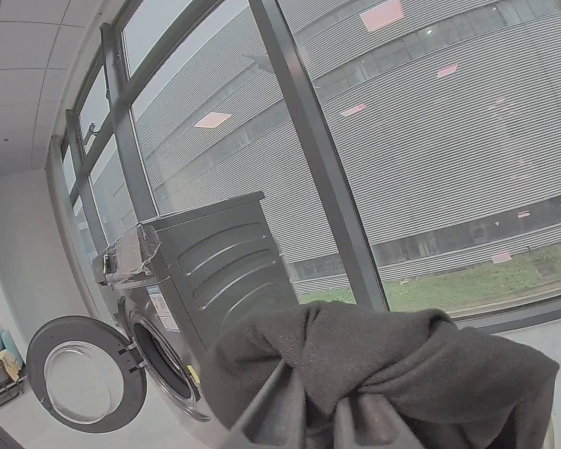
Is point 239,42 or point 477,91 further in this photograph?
point 239,42

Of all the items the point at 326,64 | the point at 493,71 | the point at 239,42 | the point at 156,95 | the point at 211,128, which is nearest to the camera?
the point at 493,71

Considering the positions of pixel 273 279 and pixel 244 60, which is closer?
pixel 273 279

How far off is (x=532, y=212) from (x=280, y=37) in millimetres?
1200

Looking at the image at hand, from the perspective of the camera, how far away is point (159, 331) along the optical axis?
0.608 metres

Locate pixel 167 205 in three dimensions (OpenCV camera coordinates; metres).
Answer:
(-0.842, -0.139, 1.801)

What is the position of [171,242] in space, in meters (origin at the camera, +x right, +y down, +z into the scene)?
(-0.237, 0.039, 0.524)

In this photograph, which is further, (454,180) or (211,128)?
(211,128)

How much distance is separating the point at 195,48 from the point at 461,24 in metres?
1.417

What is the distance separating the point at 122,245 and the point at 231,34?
122.0 centimetres

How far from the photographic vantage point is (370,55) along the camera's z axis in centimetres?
78.7

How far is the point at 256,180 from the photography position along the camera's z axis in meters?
1.254

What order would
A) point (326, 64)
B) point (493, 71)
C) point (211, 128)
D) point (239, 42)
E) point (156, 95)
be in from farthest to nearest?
point (156, 95) > point (211, 128) > point (239, 42) > point (326, 64) > point (493, 71)

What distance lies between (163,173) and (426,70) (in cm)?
173.4

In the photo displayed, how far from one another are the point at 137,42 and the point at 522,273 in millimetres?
2904

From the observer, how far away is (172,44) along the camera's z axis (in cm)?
137.8

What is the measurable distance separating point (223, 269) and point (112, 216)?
8.497 ft

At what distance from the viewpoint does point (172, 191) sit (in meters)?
1.723

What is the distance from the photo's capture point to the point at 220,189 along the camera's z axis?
56.03 inches

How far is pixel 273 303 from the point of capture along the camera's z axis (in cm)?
70.7

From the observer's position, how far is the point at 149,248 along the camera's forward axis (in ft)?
1.592

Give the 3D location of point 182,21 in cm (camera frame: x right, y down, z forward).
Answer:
(-64.2, -122.9, 122.8)

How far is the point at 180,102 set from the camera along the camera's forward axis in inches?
57.94
